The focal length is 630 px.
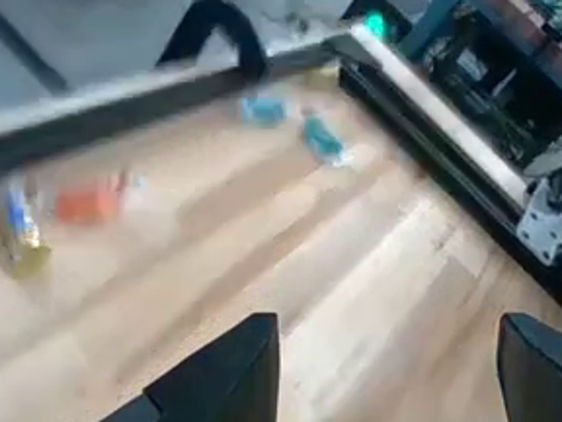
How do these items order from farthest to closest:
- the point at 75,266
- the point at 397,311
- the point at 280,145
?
1. the point at 280,145
2. the point at 397,311
3. the point at 75,266

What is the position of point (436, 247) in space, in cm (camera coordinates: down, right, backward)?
(3.5, 15.0, -59.9)

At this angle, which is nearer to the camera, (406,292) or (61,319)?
(61,319)

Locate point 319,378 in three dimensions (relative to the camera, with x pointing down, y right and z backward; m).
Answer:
(0.111, 0.026, -0.417)

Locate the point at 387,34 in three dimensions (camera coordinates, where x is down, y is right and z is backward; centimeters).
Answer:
(-59.9, 36.5, -215.0)

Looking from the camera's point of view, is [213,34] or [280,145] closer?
[280,145]

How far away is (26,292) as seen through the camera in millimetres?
352

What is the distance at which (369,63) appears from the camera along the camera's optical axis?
73.1cm

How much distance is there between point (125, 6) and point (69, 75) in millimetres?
491

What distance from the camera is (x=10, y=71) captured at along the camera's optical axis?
5.643 ft

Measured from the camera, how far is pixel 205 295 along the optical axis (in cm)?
41.4

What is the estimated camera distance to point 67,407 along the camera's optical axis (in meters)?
0.322

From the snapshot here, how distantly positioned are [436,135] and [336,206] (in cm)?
22.9

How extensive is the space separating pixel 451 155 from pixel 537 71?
38.47 inches

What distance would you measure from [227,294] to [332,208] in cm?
16.0

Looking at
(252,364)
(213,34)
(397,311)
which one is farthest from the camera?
(213,34)

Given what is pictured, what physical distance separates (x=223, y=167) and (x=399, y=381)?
21.3 centimetres

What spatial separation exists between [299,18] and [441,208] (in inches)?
93.83

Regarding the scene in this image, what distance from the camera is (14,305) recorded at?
1.125 ft

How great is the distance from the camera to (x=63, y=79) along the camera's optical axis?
70.99 inches

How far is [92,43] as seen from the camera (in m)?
1.972

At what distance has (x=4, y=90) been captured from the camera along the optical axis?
1.660 meters
